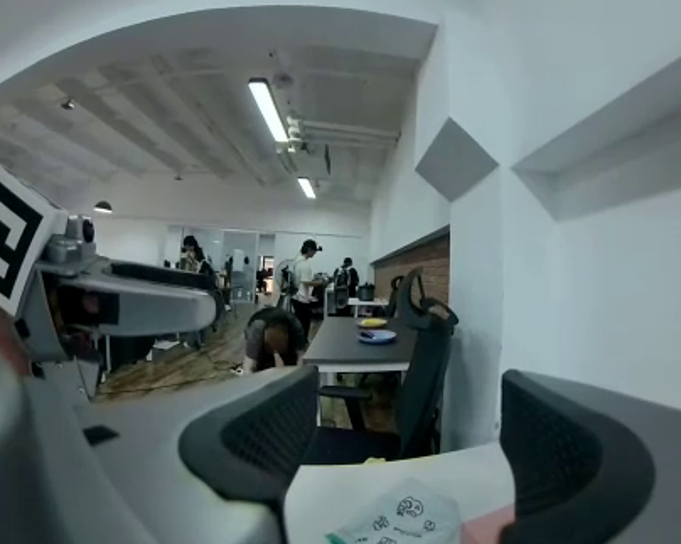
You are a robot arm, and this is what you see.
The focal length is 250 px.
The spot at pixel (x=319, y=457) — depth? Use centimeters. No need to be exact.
About 94 cm.
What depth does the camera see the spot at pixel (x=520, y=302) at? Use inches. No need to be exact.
The depth is 22 in.
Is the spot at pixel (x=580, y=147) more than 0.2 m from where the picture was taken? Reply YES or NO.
YES
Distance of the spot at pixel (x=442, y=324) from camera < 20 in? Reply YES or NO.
NO
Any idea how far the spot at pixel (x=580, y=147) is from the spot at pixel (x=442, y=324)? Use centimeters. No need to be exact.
I'd say 60 cm.
